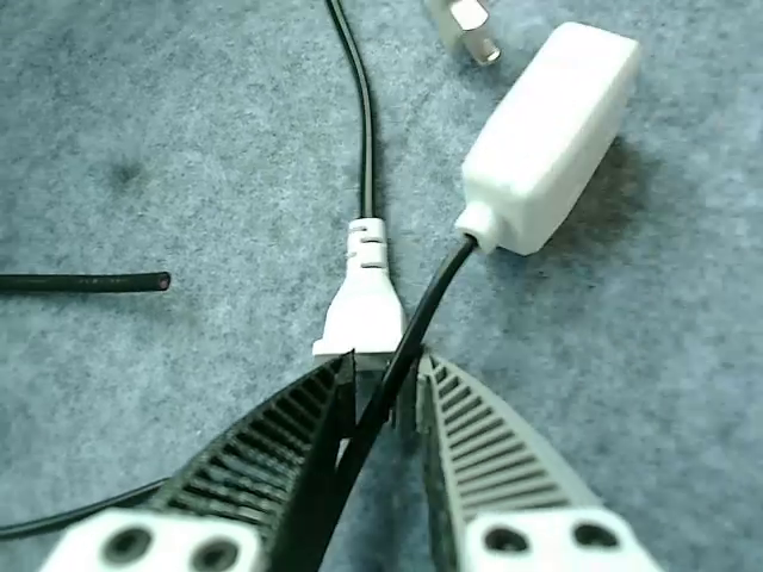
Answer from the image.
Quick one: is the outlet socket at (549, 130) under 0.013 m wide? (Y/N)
N
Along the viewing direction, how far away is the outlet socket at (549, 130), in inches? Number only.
4.4
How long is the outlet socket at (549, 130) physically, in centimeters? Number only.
5.4
